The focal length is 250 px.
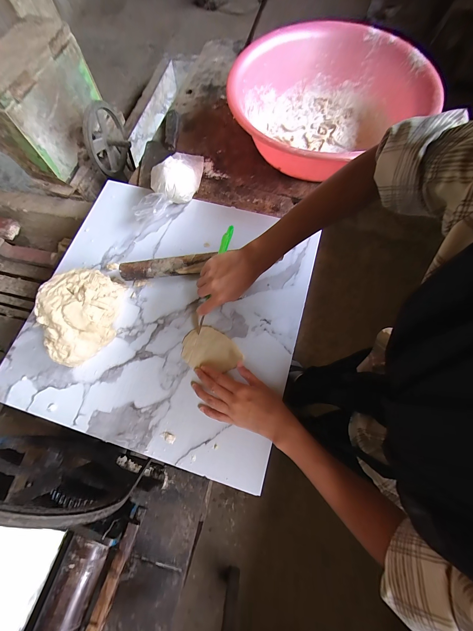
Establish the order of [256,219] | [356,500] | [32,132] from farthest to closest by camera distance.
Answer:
1. [32,132]
2. [256,219]
3. [356,500]

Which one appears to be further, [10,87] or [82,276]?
[10,87]

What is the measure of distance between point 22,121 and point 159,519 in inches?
40.68

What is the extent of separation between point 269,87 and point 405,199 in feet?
1.745

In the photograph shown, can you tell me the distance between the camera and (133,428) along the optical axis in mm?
402

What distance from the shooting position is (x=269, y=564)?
1018 millimetres

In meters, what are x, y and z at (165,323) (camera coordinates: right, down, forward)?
(-0.132, 0.015, 0.452)

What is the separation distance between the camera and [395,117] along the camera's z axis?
57.4 cm

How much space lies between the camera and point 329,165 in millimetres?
457

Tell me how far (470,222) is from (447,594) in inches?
12.96

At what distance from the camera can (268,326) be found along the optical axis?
1.473ft

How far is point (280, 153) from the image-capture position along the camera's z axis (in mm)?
448

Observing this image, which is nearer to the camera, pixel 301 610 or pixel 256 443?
pixel 256 443

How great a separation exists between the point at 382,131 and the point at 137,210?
611 millimetres

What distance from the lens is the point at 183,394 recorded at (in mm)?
418

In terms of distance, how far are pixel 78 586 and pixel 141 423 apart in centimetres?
21.0

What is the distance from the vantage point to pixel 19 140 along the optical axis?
0.657m

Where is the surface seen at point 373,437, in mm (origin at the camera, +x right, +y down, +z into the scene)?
(223, 198, 399)

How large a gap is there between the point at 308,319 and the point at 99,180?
1.114 metres

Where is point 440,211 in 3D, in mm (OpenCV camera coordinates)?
(227, -116, 274)

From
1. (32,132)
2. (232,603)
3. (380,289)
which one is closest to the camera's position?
(32,132)

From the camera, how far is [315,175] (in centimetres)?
50.5

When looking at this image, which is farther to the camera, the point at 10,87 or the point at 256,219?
the point at 10,87
